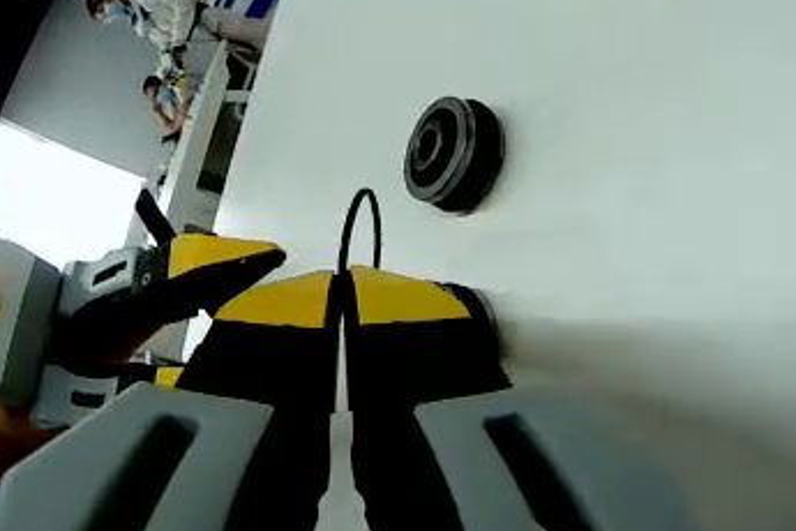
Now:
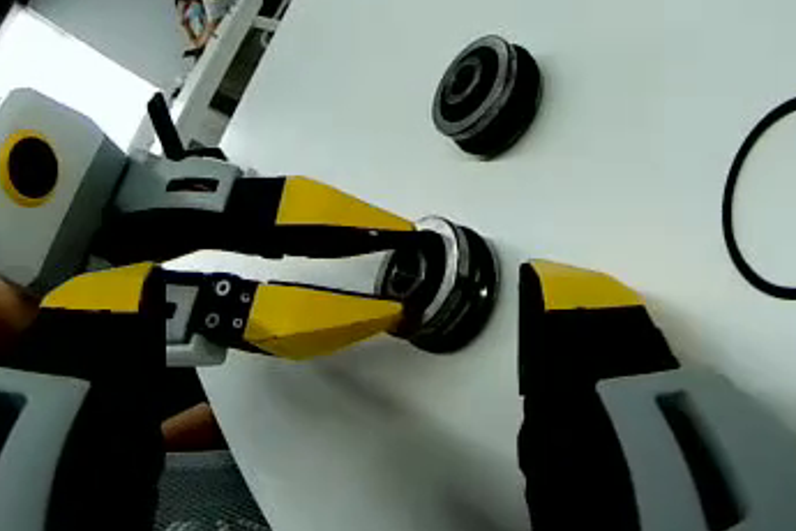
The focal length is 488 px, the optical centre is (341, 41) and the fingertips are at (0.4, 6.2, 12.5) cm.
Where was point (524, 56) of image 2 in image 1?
[481, 110]
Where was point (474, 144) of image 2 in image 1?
[448, 203]
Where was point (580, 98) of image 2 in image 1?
[540, 142]
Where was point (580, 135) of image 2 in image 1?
[546, 179]
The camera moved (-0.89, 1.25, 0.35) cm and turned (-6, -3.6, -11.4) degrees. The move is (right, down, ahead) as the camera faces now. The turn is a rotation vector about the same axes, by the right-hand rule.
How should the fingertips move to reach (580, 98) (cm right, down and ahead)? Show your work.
In image 1: (540, 142)
Lens distortion: too large to triangulate
Depth by eye ≈ 14.3 cm
Right of the camera ≈ 7.7 cm
Down from the camera ≈ 1.8 cm
From the fingertips = (right, down, depth) − fingertips = (7.7, 1.8, 14.3) − (0.4, 6.2, 12.5) = (7.3, -4.4, 1.8) cm
Between the fingers? no
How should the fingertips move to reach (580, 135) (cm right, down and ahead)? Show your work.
In image 1: (546, 179)
Lens distortion: too large to triangulate
Depth by eye ≈ 13.5 cm
Right of the camera ≈ 7.3 cm
Down from the camera ≈ 2.9 cm
From the fingertips = (right, down, depth) − fingertips = (7.3, 2.9, 13.5) − (0.4, 6.2, 12.5) = (6.9, -3.3, 1.0) cm
Between the fingers? no
